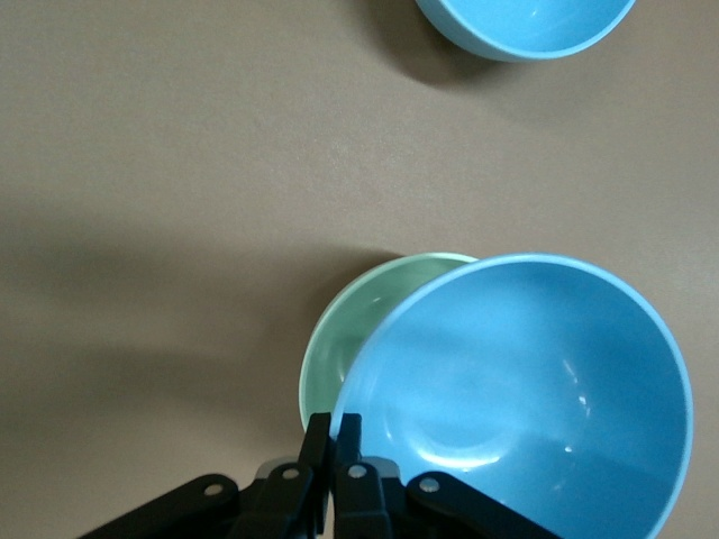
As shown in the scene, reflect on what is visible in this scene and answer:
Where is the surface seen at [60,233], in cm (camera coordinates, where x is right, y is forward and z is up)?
(-15.1, 21.5, 2.1)

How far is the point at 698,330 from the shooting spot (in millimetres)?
333

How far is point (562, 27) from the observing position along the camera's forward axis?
0.745ft

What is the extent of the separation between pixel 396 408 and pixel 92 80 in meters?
0.209

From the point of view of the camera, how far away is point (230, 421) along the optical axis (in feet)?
0.831

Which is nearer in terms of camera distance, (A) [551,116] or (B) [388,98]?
(B) [388,98]

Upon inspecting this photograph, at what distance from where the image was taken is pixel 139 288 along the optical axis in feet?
0.751

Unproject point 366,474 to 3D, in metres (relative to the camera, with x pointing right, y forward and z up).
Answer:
(0.001, 0.116, -0.053)

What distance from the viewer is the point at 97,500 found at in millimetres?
241

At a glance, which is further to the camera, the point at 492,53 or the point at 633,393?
the point at 492,53

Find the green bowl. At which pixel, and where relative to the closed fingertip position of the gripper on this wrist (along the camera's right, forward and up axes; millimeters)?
(360, 326), offset (9, 75, 34)

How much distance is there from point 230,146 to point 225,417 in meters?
0.153

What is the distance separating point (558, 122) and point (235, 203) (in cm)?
20.5

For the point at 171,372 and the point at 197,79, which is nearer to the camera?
the point at 197,79

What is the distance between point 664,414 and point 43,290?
0.280m

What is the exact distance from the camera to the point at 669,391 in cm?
15.3

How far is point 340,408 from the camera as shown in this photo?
0.145m

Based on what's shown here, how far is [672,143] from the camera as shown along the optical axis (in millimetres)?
299
